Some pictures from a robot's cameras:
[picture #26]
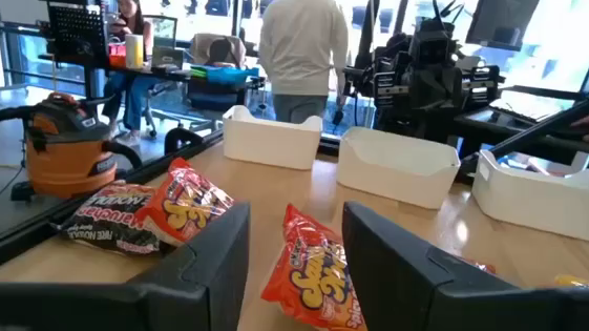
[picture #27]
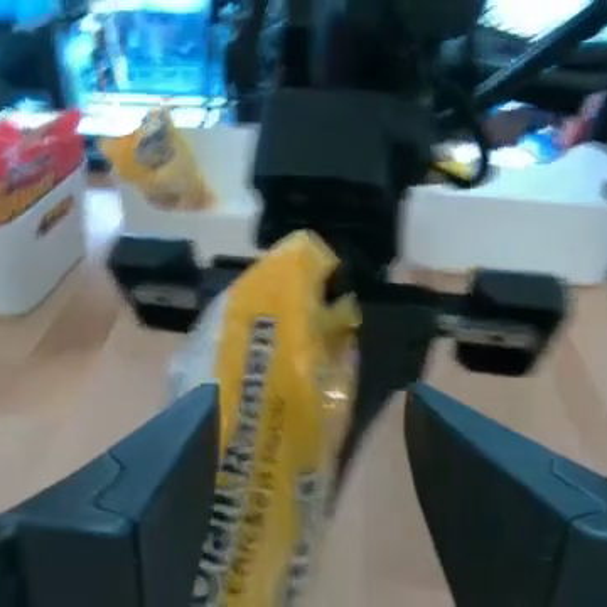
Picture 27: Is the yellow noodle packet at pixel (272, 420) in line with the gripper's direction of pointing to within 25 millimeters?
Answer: Yes.
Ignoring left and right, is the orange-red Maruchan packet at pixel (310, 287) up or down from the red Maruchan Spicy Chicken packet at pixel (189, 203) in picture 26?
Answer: down
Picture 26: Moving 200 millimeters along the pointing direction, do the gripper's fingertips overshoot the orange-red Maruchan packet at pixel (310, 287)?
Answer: Yes.
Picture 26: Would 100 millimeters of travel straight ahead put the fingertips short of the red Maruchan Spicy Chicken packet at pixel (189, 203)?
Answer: Yes.
